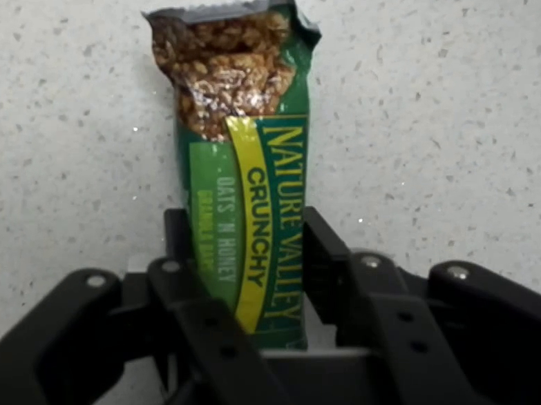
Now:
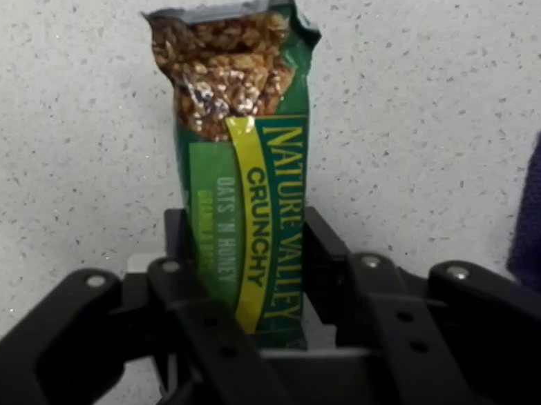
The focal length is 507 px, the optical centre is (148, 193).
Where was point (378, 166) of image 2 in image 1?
hidden
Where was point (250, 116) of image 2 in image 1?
moved
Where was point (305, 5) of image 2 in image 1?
[340, 192]
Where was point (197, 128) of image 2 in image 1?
moved
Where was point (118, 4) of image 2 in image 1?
[107, 173]
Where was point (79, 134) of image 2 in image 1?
hidden
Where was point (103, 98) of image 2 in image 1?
hidden
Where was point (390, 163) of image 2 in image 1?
hidden
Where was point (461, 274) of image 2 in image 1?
on the gripper
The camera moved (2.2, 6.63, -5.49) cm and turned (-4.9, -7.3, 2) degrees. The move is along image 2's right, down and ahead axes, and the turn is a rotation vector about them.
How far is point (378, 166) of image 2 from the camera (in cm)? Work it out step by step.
Match in image 1: hidden, so can't triangulate
Depth ≈ 24.5 cm
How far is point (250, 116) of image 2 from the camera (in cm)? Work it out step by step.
Match in image 1: it moved, so can't triangulate
Depth ≈ 14.7 cm
